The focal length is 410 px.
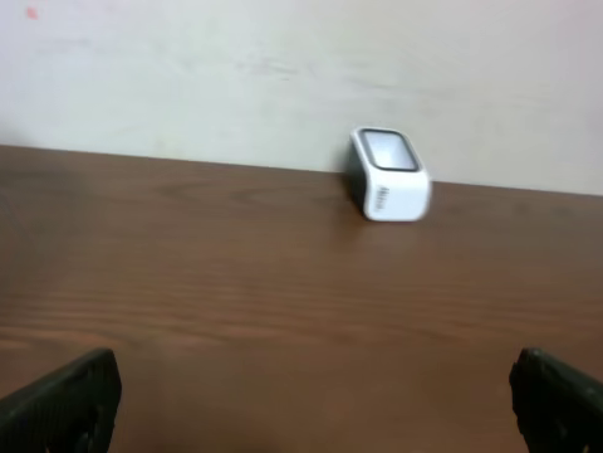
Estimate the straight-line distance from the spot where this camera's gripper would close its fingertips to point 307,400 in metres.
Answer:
0.21

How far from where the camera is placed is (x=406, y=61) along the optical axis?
1.893 feet

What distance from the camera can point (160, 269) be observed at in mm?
385

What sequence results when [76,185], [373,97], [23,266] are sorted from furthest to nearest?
[373,97] > [76,185] > [23,266]

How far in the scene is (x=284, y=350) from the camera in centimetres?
32.4

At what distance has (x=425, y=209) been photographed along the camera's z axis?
1.930 feet

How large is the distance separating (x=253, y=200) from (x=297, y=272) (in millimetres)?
151

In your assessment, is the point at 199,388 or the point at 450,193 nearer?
the point at 199,388

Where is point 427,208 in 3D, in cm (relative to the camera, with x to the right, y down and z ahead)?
(18.5, -2.7, 59.4)

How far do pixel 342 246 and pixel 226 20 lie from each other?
32.0 centimetres

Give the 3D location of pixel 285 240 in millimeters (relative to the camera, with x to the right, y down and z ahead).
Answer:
(-17, 16, 459)

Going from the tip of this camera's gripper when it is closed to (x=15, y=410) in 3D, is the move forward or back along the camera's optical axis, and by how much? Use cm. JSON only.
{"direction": "back", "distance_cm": 2.6}

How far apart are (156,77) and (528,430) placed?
0.57 meters

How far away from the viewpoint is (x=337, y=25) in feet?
1.77

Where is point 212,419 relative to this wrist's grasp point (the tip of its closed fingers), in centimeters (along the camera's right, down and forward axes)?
(-5.9, 9.2, 17.1)

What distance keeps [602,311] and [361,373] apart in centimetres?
30.9

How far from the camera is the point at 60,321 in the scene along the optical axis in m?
0.32

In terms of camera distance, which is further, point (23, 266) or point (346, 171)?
point (346, 171)

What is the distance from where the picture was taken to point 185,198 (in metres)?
0.51

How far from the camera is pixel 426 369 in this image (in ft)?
1.08

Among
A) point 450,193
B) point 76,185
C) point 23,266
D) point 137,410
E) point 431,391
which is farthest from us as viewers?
point 450,193

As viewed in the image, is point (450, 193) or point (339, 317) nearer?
point (339, 317)

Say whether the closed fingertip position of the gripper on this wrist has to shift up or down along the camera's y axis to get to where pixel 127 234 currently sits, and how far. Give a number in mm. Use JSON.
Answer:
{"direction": "up", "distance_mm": 25}

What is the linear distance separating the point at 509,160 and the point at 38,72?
0.71m

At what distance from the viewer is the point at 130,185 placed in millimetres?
512

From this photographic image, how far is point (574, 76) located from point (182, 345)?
0.69 m

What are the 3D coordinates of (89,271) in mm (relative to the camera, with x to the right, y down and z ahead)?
(-189, 40, 368)
